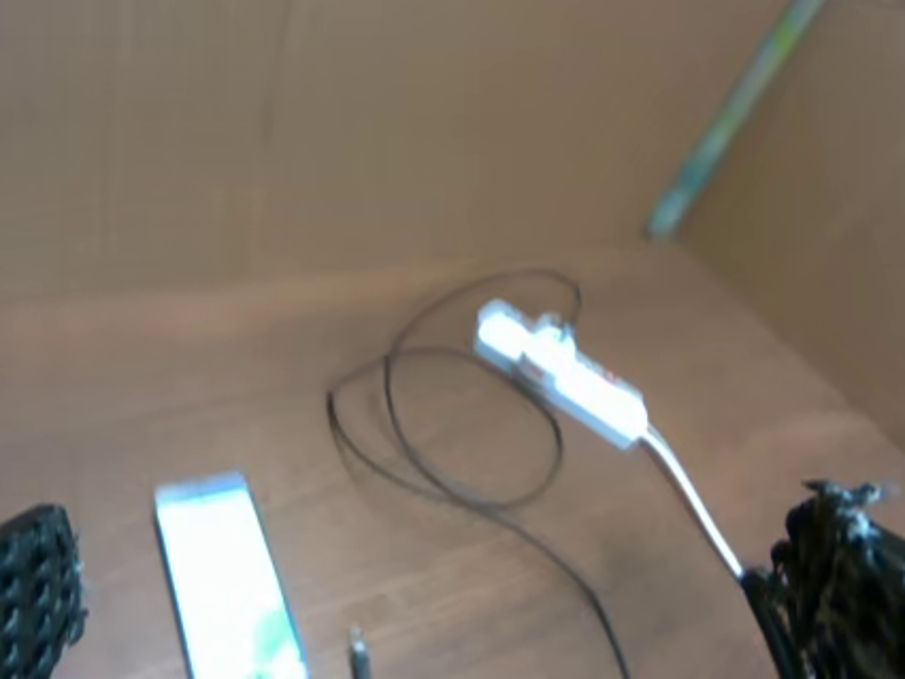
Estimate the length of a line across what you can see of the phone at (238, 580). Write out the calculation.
True span ~ 7.5 cm
Opposite edges: (172, 595), (276, 572)
Span in the image = sqrt((276 - 172)**2 + (595 - 572)**2) = 107 px
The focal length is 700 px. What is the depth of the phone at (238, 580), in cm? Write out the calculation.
Depth = focal length * true span / span in the image = 700 * 7.5 / 107 = 49.1 cm
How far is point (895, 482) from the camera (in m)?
0.845
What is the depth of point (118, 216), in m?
0.654
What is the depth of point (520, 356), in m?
0.751
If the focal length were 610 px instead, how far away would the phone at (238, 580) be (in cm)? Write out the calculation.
Depth = focal length * true span / span in the image = 610 * 7.5 / 107 = 42.8 cm
